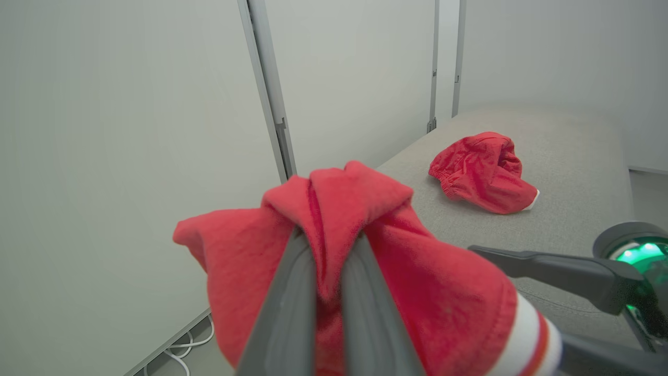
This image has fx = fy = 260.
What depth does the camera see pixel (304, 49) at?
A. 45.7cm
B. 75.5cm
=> B.
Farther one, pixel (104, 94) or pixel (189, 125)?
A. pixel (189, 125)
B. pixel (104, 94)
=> A.
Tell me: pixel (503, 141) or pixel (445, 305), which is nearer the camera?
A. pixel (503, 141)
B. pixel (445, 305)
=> B.
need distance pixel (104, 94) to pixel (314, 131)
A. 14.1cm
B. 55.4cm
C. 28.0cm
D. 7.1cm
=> B.
